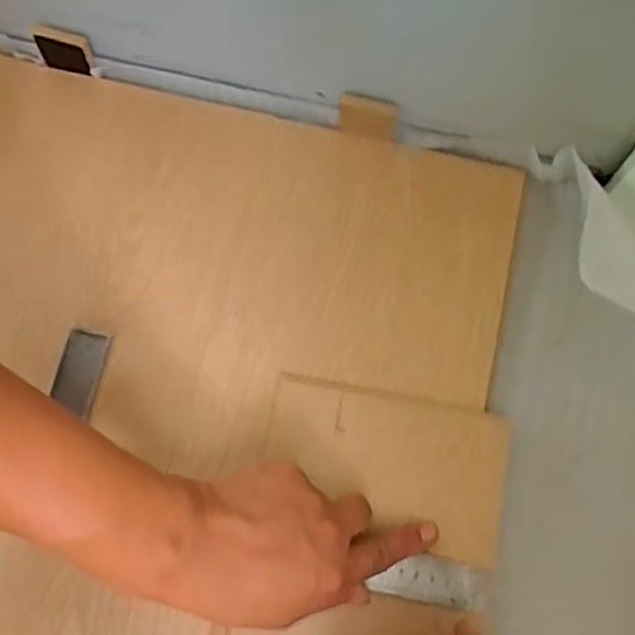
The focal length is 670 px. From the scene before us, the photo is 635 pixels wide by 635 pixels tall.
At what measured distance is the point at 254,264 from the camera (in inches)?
19.54

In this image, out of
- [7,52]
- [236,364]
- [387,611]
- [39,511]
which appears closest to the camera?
[39,511]

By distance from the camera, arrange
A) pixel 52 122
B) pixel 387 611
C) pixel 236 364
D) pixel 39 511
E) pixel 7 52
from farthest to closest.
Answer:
pixel 52 122 → pixel 7 52 → pixel 236 364 → pixel 387 611 → pixel 39 511

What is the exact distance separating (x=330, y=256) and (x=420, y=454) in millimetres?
158

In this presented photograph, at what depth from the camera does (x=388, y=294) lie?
0.489m

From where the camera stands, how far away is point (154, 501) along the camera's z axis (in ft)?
1.091

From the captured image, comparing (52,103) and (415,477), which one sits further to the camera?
(52,103)

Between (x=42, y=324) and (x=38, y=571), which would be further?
(x=42, y=324)

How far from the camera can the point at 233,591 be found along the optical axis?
0.343 m

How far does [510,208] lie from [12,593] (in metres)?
0.426

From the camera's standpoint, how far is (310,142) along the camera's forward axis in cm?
51.1

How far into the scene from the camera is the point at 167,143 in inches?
20.60

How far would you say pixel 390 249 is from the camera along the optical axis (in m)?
0.498

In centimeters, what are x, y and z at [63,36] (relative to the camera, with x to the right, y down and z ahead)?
(-18.6, -20.6, 49.7)

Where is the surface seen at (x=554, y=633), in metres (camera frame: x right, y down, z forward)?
(0.156, 0.208, 0.435)

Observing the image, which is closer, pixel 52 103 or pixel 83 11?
pixel 83 11

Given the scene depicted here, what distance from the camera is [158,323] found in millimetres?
481

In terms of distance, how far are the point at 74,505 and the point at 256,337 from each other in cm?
19.8

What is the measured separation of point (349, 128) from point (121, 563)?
339 millimetres

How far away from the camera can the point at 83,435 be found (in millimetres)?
321

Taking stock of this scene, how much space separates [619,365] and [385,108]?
0.248 meters

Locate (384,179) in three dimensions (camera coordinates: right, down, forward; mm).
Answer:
(51, -104, 508)

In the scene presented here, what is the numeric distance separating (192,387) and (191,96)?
0.234 m
